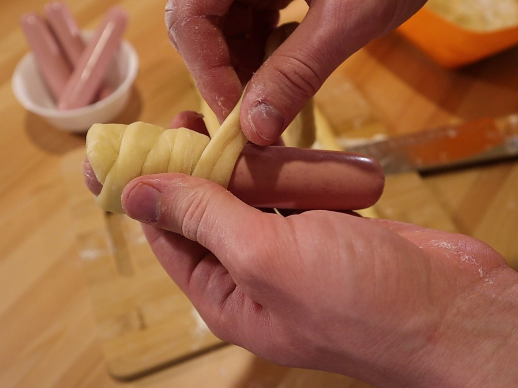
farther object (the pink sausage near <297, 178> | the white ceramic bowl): white ceramic bowl
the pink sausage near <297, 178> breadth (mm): 28
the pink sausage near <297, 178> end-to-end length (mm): 139
